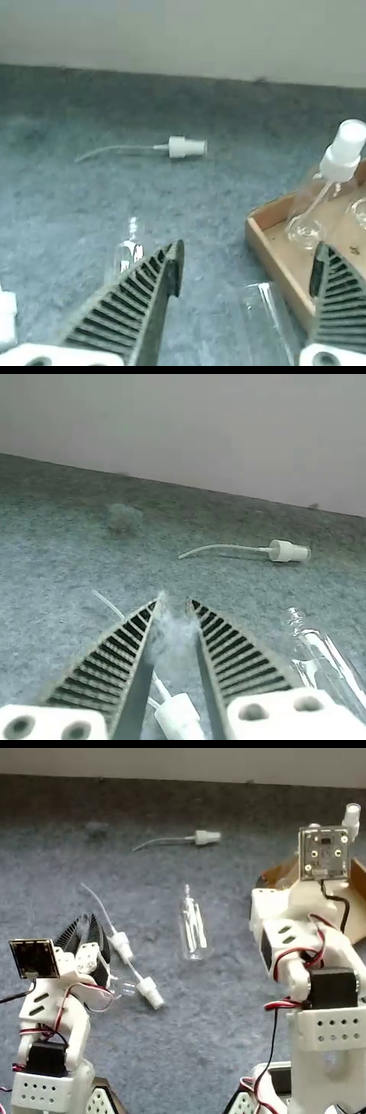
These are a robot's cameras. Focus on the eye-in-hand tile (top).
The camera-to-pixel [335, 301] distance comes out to 3.6 inches.
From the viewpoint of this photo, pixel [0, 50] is 19.3 inches away.
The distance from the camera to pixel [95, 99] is 17.8 inches.
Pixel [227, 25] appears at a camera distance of 15.6 inches.
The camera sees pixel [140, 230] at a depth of 13.2 inches.
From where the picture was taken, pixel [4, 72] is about 19.5 inches away.
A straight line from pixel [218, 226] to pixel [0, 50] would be 15.4 inches long.
